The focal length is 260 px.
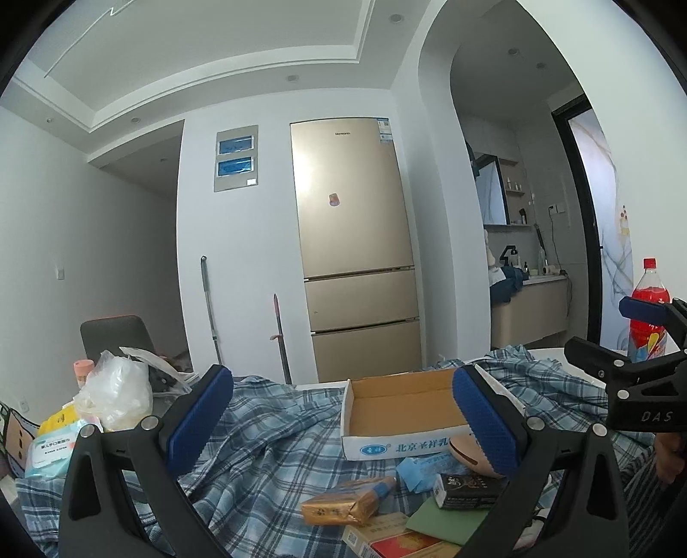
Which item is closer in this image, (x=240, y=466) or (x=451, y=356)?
(x=240, y=466)

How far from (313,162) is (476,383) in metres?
1.275

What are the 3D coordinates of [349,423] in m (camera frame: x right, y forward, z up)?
(0.008, 0.349, -0.194)

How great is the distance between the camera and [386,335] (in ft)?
4.031

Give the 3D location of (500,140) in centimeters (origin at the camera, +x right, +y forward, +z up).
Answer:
(139.8, 176.8, 133.0)

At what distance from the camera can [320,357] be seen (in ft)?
3.962

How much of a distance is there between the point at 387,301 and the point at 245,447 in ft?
3.307

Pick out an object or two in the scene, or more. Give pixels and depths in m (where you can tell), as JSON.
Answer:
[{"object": "blue tissue pack", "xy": [423, 468], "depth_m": 0.206}, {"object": "rumpled blue plaid cloth", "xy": [275, 434], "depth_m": 0.318}, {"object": "red pack", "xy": [395, 541]}, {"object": "brown packet", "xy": [339, 507], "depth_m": 0.147}, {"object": "plastic bag", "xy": [116, 395]}, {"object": "fridge", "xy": [357, 258], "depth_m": 1.203}]

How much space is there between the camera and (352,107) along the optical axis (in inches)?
65.92

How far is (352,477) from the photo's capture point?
9.61 inches

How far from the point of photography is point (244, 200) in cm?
162.7

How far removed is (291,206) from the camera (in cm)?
166.0

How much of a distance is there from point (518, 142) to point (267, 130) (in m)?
2.210

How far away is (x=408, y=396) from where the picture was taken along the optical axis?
42.8 centimetres

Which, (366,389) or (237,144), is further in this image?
(237,144)

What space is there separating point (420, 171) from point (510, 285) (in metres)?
0.911

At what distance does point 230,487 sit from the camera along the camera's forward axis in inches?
7.90

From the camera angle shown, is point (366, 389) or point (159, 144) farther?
point (159, 144)
